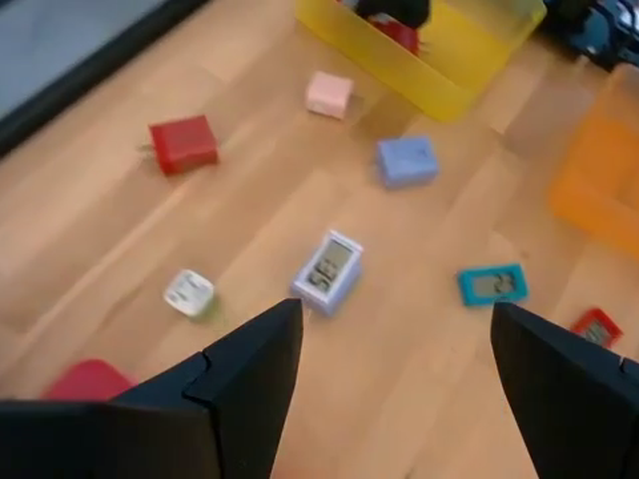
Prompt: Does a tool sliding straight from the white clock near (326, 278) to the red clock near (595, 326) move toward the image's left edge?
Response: no

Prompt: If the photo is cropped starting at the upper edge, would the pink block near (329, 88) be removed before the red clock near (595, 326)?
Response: yes

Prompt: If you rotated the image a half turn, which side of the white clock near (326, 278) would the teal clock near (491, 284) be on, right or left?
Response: left

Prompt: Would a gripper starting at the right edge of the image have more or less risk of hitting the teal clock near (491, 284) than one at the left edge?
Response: more

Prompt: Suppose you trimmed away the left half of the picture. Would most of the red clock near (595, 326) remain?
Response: yes

